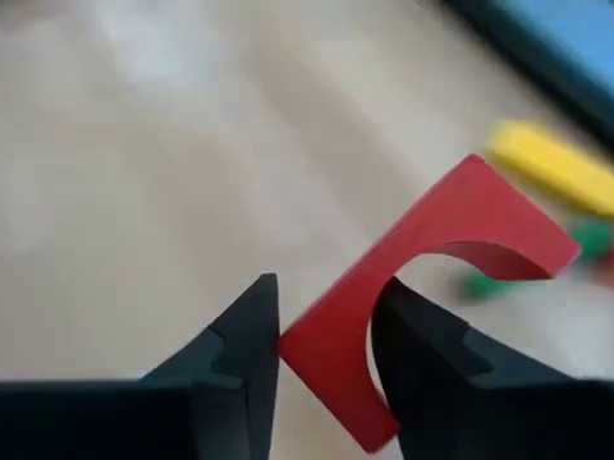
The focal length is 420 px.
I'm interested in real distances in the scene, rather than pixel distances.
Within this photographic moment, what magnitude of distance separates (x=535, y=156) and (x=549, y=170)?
1.1 cm

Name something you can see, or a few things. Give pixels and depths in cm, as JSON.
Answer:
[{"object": "red arched block", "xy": [411, 240], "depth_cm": 8.8}]

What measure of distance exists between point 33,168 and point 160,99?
99 mm

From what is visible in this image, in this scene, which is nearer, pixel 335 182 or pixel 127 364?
pixel 127 364

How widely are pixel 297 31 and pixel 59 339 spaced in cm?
25.9

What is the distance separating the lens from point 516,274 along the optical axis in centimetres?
10.2

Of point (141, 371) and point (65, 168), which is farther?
point (65, 168)

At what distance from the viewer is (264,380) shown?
7.6cm

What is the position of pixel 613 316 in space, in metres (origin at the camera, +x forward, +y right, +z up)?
(0.218, 0.155, -0.044)

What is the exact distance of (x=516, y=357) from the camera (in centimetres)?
6.7

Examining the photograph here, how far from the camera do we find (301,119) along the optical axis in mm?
275

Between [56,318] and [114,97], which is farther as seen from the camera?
[114,97]

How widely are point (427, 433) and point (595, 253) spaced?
19.6 centimetres

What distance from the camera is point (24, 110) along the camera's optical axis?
29.4cm

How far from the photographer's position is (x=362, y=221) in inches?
9.63

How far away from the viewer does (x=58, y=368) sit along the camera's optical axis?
0.724ft

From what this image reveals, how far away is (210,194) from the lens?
0.257 metres

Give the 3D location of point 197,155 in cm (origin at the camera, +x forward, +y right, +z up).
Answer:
(27.0, -7.2, 4.9)
